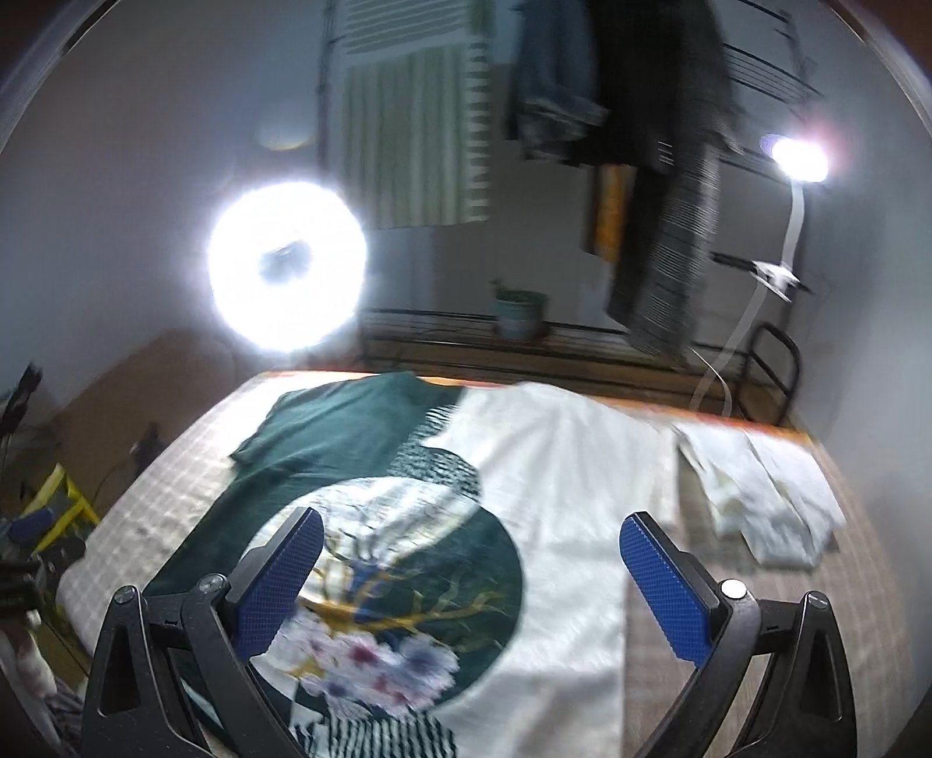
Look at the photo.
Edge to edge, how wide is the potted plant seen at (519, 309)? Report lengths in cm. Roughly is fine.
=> 13
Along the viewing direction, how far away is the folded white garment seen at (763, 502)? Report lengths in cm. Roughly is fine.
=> 29
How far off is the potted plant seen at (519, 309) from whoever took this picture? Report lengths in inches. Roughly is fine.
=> 35
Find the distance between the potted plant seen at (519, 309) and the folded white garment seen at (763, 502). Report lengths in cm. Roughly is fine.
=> 72
